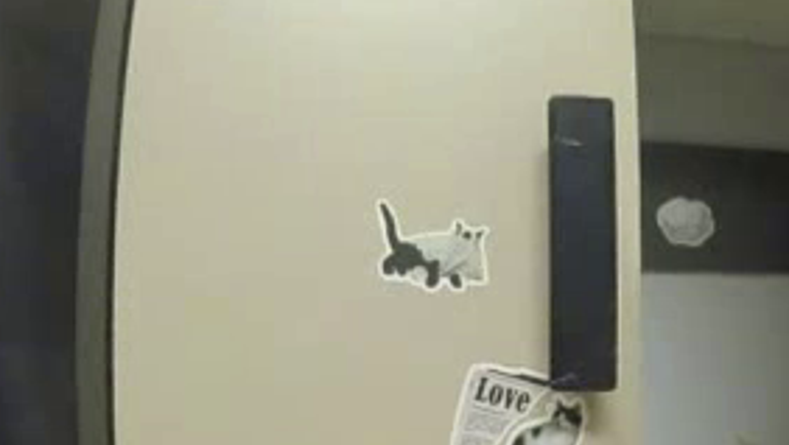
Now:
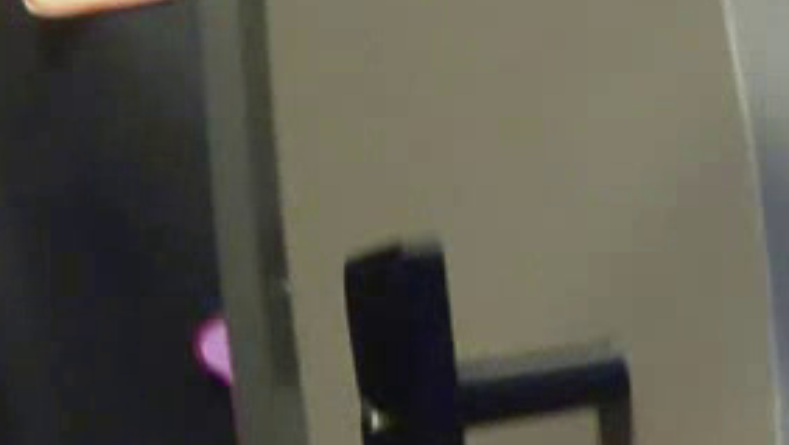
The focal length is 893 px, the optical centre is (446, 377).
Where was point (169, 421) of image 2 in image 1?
hidden
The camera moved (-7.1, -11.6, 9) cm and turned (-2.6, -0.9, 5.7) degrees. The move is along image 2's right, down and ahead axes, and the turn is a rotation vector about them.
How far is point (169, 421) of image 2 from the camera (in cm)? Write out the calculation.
Match in image 1: hidden, so can't triangulate
Depth ≈ 70.1 cm
